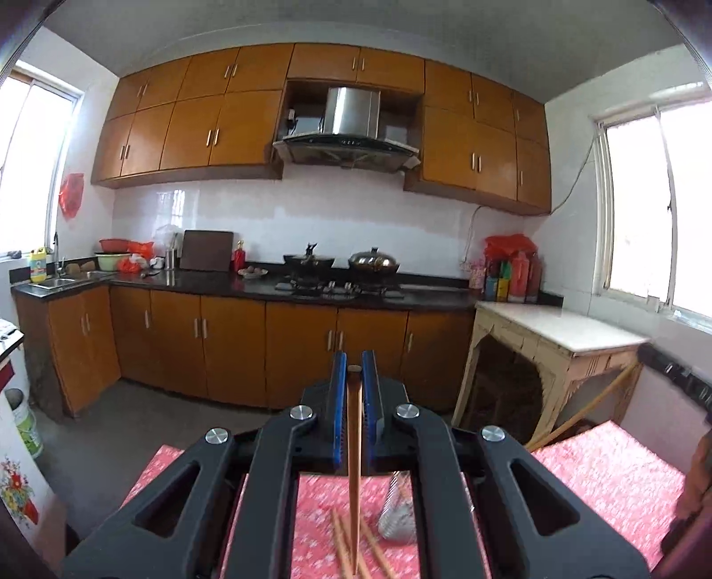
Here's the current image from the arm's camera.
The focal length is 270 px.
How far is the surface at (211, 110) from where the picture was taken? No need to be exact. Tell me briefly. Around 4 ft.
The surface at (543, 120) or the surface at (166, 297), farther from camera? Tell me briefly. the surface at (543, 120)
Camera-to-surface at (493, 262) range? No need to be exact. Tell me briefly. Depth: 6 ft.
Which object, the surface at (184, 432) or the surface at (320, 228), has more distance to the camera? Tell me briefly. the surface at (320, 228)
